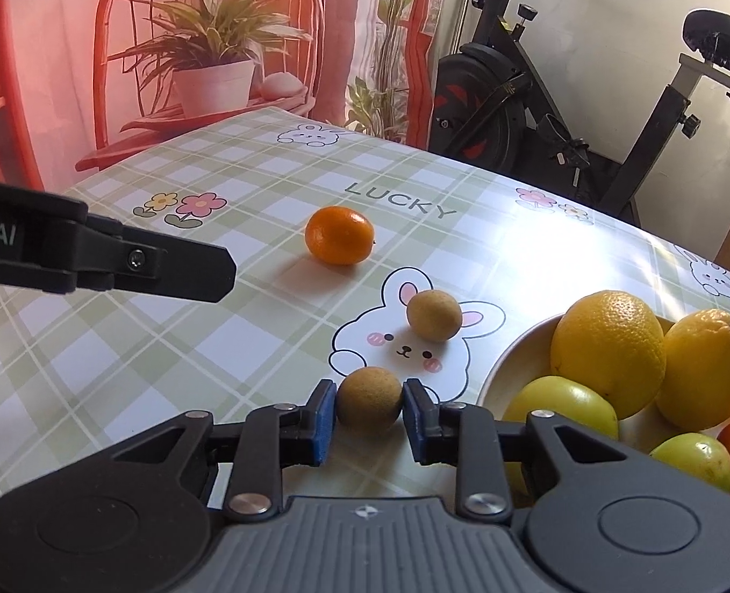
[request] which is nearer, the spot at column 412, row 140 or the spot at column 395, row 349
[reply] spot at column 395, row 349
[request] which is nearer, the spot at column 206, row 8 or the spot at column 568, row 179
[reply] spot at column 206, row 8
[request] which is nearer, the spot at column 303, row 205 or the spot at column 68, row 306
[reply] spot at column 68, row 306
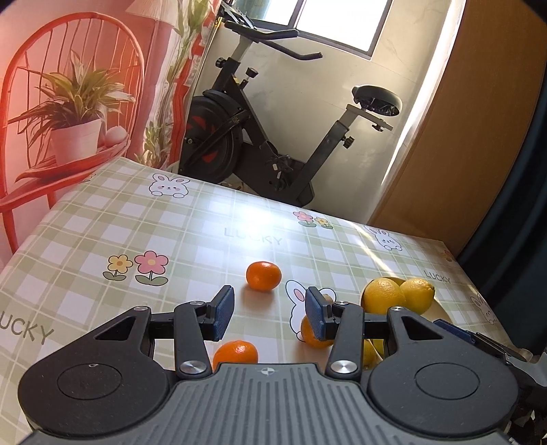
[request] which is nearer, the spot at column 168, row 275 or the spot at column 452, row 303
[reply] spot at column 168, row 275
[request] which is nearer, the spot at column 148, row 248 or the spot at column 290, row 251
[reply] spot at column 148, row 248
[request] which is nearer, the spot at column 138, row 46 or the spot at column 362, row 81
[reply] spot at column 138, row 46
